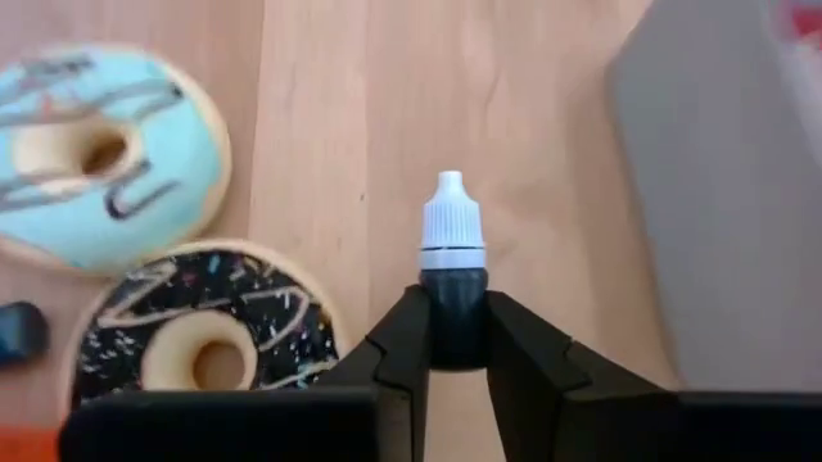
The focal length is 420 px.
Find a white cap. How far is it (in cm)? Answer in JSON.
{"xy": [452, 250], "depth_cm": 9.8}
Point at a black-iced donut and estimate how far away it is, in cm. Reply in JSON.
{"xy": [221, 280], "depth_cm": 12.4}
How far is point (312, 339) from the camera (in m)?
0.123
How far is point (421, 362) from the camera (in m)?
0.069
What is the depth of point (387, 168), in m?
0.175
